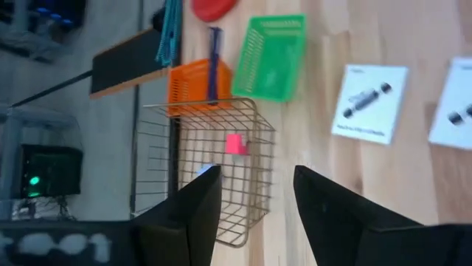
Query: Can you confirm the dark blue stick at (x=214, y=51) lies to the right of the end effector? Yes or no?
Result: No.
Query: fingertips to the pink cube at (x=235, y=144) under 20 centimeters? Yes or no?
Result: No.
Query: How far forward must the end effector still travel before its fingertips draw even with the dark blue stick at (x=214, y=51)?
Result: 406 millimeters.
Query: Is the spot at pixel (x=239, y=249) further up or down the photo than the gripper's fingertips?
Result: Down.
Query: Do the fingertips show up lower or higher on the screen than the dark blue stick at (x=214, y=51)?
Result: Lower.
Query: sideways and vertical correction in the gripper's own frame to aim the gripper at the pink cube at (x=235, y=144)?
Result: Left by 16 millimeters, down by 120 millimeters.
